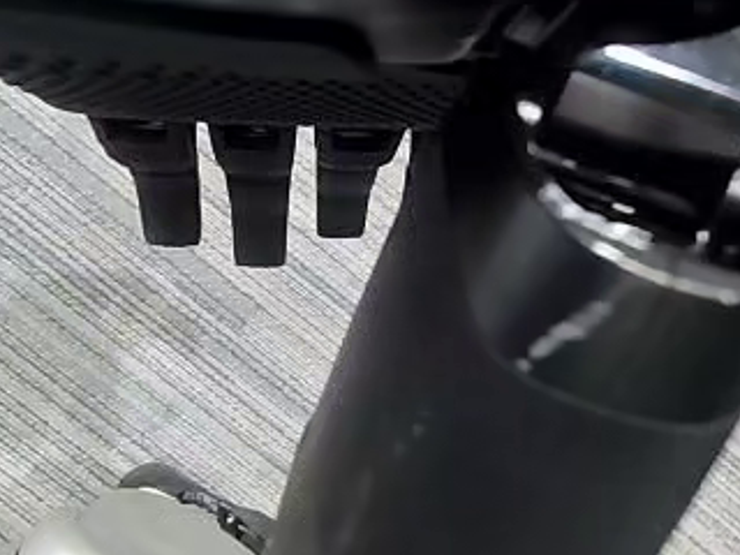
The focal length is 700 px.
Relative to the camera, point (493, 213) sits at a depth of 67 millimeters.
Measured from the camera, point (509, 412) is 67 millimeters away.
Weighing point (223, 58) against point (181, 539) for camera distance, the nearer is point (223, 58).
